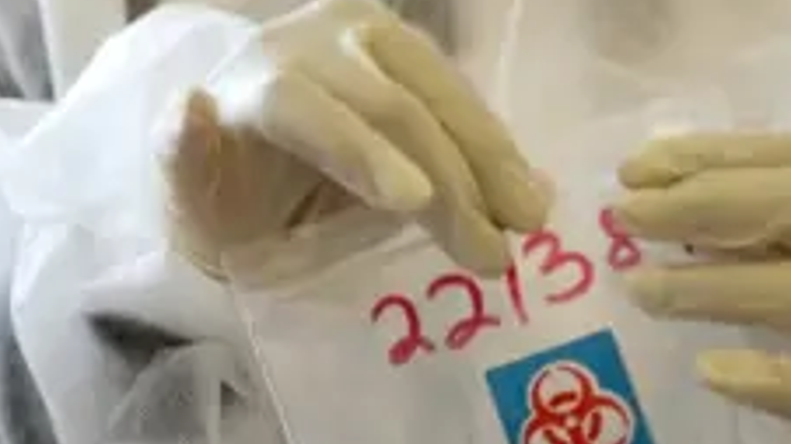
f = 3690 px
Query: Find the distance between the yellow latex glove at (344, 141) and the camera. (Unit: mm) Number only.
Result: 1042
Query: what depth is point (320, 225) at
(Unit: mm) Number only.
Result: 1087
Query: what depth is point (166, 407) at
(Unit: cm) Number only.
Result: 114.7
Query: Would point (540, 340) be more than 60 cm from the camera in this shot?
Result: Yes.
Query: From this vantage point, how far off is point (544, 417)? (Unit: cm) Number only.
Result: 108.3
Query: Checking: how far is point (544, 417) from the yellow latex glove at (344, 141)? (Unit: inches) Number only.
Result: 4.1
